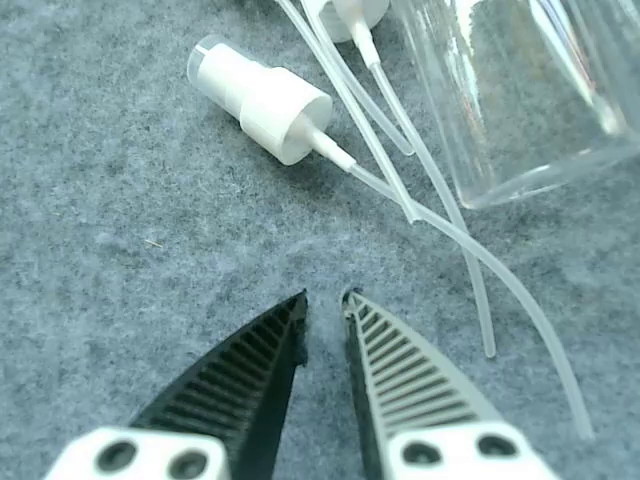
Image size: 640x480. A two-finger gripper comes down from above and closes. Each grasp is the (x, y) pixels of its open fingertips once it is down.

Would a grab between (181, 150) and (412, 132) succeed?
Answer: Yes

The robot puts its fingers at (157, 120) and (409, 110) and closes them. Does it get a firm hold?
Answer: No

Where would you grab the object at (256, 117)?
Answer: [[191, 36], [370, 203]]

